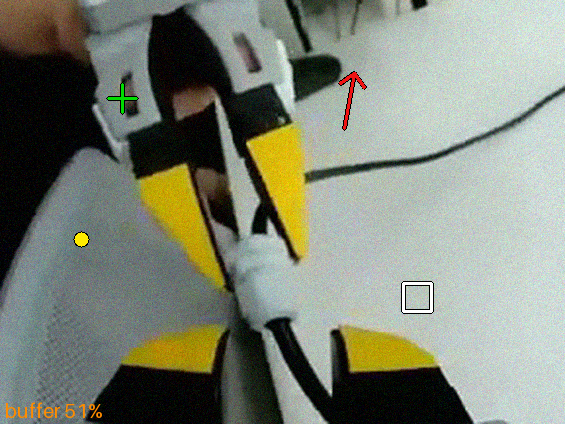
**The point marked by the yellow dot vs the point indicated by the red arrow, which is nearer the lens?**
The point marked by the yellow dot

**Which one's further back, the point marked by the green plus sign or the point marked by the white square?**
The point marked by the white square

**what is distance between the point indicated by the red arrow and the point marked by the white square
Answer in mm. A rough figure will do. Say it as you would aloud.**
Three hundred sixteen millimetres

